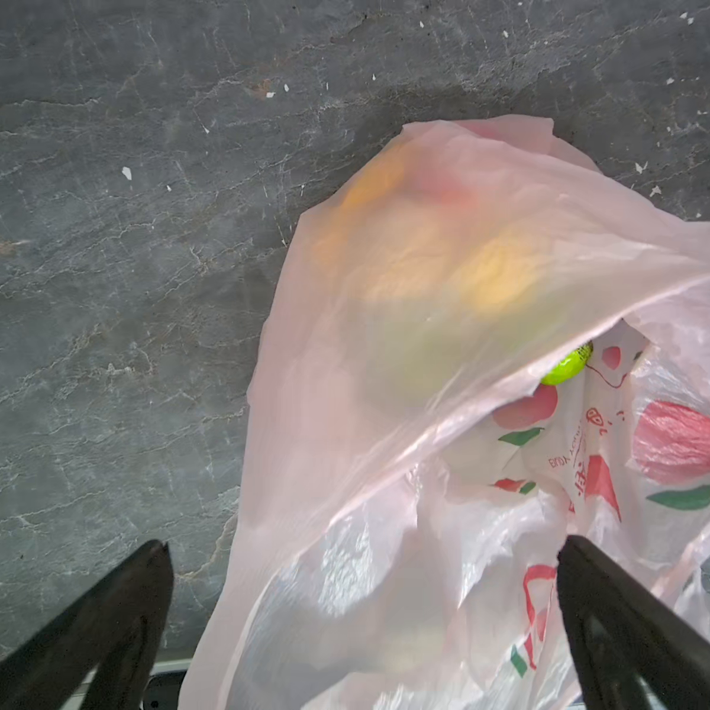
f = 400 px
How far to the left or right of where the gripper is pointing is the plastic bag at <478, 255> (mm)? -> right 58 mm
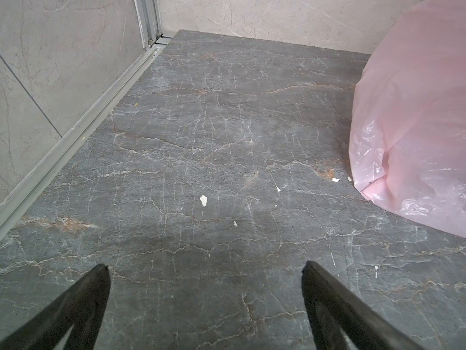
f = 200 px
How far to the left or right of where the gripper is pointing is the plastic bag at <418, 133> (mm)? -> right 172 mm
